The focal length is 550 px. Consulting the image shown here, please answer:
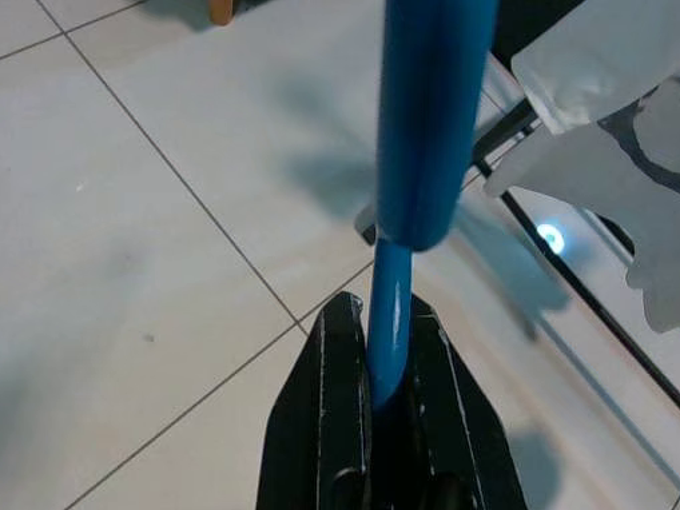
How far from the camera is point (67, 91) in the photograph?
30.45 inches

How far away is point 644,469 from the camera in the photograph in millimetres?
835

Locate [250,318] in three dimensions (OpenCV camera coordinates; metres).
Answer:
(-0.123, 0.086, 0.742)

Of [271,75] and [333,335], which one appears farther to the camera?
[271,75]

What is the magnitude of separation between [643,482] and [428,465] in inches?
36.74

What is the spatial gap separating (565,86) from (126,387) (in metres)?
0.586

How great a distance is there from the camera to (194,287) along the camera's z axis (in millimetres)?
735

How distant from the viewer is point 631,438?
84.6 cm

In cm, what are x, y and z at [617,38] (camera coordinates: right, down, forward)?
(20.6, -16.1, 39.8)

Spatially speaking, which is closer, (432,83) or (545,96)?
(432,83)

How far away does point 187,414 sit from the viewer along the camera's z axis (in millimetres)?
681

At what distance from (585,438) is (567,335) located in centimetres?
15.4

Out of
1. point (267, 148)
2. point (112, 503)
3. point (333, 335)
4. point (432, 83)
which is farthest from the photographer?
point (267, 148)

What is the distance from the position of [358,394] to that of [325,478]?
0.042ft

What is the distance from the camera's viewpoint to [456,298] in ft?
2.751

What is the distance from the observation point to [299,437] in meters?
0.070

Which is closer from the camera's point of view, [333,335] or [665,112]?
[333,335]

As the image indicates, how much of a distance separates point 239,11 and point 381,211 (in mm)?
938

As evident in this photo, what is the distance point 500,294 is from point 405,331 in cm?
82.1

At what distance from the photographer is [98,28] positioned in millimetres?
816

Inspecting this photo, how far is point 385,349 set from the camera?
0.256ft

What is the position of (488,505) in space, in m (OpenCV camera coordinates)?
(0.017, 0.029, 0.063)

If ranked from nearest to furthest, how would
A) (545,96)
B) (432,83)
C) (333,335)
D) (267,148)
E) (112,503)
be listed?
(432,83)
(333,335)
(545,96)
(112,503)
(267,148)
